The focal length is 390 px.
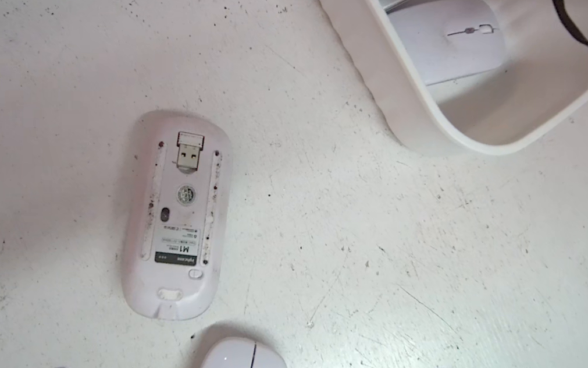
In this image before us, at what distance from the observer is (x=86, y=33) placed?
0.243m

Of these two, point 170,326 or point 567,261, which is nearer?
point 170,326

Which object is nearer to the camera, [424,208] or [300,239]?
[300,239]

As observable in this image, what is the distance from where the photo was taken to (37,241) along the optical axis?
0.220 m

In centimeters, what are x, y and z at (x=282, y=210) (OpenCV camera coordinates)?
(-0.9, 1.6, 26.5)

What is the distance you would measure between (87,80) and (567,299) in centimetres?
38.2

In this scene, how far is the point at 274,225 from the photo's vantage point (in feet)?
0.861

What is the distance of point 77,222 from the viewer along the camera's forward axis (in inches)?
8.96

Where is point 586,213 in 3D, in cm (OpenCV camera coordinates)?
(23.8, 2.2, 33.9)

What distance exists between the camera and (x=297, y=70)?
282mm

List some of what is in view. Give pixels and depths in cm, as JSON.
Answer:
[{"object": "flipped mouse", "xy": [177, 215], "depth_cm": 22.2}]

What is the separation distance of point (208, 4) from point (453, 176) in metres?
0.217

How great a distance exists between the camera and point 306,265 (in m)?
0.265

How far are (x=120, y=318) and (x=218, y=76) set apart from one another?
157 millimetres

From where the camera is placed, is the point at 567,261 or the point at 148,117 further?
the point at 567,261

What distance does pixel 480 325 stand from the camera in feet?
0.971

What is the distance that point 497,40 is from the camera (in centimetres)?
30.9

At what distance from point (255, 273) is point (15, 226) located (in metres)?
0.145
